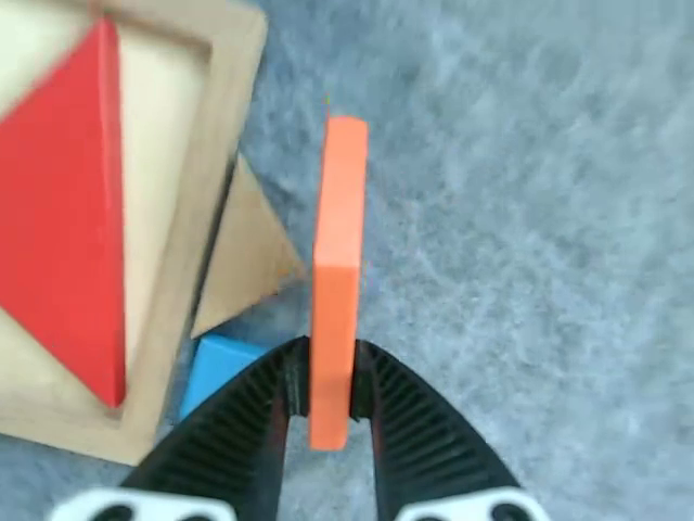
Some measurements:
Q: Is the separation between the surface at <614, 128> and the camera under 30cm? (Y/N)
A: Y
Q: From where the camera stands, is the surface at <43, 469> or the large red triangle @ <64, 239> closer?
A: the large red triangle @ <64, 239>
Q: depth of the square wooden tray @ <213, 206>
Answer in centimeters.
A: about 12.2cm
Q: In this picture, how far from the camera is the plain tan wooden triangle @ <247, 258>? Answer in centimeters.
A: about 12.4cm
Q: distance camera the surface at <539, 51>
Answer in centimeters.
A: about 12.6cm
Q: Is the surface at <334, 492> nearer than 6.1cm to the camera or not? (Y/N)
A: N
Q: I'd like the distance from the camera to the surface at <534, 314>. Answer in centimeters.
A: about 14.1cm
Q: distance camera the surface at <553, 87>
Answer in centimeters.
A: about 12.8cm
